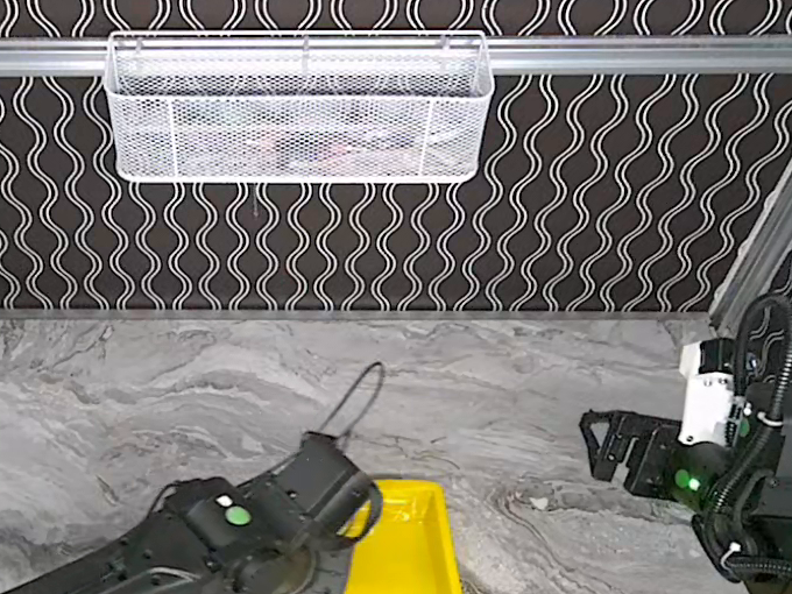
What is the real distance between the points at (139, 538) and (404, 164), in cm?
55.5
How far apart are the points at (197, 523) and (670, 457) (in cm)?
42.4
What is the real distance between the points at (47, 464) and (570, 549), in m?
0.635
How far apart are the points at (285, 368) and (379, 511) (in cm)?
53.8
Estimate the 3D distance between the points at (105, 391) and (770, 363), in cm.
90.2
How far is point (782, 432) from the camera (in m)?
0.614
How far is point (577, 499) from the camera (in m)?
1.040
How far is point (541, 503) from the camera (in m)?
1.041
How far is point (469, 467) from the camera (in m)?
1.074
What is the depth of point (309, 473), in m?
0.627
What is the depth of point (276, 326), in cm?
122.1
